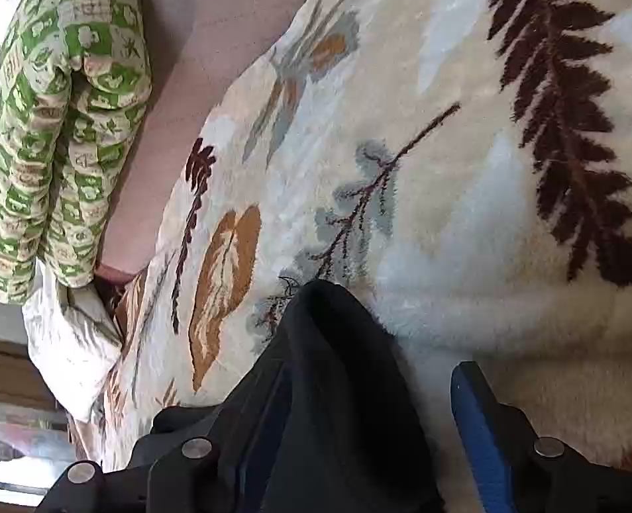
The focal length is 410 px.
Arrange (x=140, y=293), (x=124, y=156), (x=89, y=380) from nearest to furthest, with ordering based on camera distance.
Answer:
(x=124, y=156) < (x=140, y=293) < (x=89, y=380)

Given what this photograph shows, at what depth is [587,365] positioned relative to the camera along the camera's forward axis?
3.60 inches

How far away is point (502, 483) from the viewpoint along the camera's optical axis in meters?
0.068

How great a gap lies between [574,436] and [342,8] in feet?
1.010

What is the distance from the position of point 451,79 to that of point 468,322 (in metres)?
0.105

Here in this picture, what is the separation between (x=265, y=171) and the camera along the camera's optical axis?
302mm

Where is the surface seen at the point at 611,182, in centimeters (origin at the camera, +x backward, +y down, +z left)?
(-9.7, -2.3, -8.7)

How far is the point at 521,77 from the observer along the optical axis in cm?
12.9

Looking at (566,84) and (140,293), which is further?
(140,293)

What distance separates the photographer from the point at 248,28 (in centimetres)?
36.9

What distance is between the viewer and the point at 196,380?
0.336m

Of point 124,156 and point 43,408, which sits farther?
point 43,408

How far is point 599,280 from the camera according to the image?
3.74 inches

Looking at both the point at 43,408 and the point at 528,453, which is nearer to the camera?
the point at 528,453

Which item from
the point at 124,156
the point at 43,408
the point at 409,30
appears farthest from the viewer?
the point at 43,408

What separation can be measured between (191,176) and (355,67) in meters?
0.307

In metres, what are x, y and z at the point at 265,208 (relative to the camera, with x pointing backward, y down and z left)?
(-0.284, -0.034, 0.036)

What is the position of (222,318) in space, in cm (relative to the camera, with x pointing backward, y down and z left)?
(-30.6, 4.7, 7.2)

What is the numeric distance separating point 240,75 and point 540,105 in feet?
1.176

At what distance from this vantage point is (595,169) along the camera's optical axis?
0.335 feet

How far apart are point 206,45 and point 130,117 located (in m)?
0.109

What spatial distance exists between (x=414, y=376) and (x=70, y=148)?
0.437m

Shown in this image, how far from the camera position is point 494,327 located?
0.121 m
